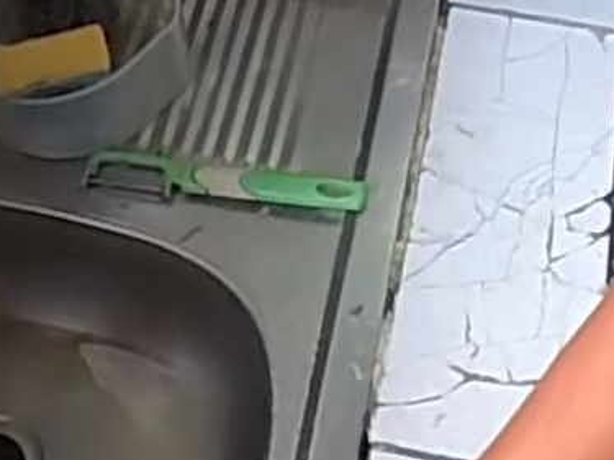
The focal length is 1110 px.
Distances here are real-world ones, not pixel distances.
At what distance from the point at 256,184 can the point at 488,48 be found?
7.16 inches

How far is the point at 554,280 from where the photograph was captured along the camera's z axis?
644mm

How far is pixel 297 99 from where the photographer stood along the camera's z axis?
28.01 inches

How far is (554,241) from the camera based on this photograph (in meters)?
0.656

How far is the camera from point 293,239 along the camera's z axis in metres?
0.670

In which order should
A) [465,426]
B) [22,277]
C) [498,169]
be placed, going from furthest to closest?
[22,277], [498,169], [465,426]

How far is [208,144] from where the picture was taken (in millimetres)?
699

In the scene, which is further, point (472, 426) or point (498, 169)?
point (498, 169)

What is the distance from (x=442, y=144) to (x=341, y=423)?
18.5 cm

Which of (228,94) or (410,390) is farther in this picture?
(228,94)

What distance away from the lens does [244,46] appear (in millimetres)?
732

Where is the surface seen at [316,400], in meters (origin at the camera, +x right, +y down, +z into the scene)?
(0.006, 0.093, 0.622)

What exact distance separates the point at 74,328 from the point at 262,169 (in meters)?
0.179

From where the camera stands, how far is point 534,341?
631mm

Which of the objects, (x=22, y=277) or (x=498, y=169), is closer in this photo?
(x=498, y=169)

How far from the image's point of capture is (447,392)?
0.618 metres

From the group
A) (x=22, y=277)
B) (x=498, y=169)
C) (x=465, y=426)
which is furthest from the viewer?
(x=22, y=277)

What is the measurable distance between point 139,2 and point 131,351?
23.4 cm

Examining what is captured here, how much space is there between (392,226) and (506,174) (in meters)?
0.081

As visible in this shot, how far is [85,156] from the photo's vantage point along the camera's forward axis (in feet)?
2.281

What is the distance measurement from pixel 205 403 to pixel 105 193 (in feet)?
0.478

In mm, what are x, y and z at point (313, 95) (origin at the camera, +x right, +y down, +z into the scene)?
(4, -87, 713)

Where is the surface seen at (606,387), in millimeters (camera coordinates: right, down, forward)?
(127, 66, 474)
